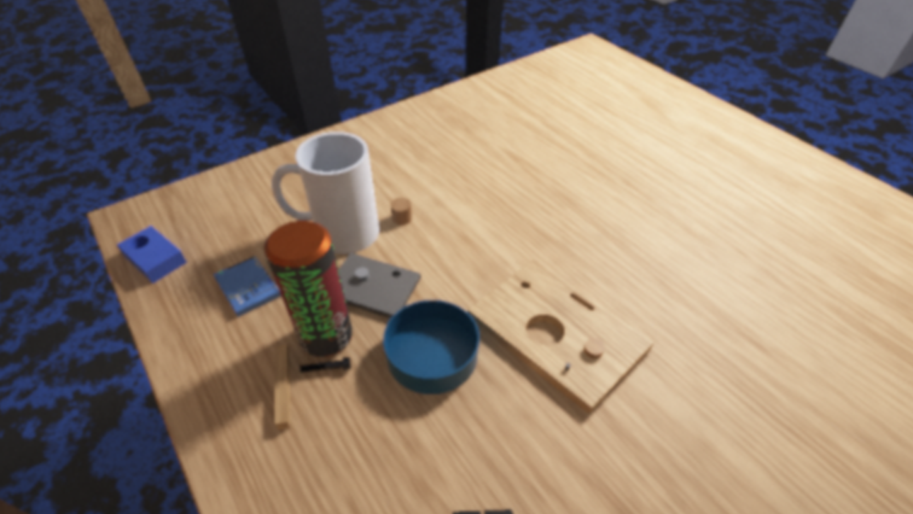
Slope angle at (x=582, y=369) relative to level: 0 degrees
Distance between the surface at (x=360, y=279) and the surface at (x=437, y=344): 4.4 in
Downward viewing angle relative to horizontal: 46 degrees
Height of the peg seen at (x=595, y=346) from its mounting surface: 0.3 in
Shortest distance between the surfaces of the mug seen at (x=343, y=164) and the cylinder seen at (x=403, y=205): 0.7 in
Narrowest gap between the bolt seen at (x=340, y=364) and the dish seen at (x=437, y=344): 1.3 in
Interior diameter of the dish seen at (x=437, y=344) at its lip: 3.4 in
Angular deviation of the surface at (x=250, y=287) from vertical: 90 degrees
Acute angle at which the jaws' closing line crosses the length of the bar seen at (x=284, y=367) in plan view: 80 degrees
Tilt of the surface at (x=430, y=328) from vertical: 90 degrees
